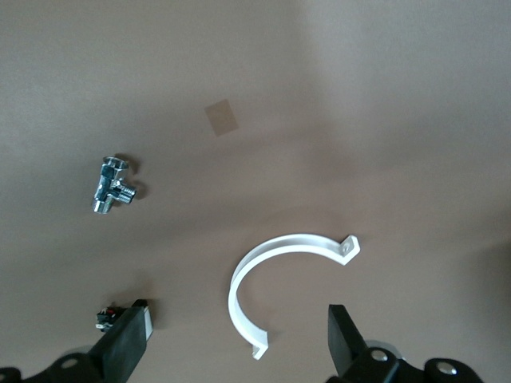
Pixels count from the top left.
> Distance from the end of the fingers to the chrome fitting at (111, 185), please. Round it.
~0.21m
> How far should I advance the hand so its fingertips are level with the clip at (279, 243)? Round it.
~0.18m
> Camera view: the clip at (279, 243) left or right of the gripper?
Right
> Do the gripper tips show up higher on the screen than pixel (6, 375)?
Yes
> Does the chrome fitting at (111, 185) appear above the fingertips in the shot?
Yes
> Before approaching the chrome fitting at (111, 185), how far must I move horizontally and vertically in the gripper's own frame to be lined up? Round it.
Left by 0.14m; up by 0.06m
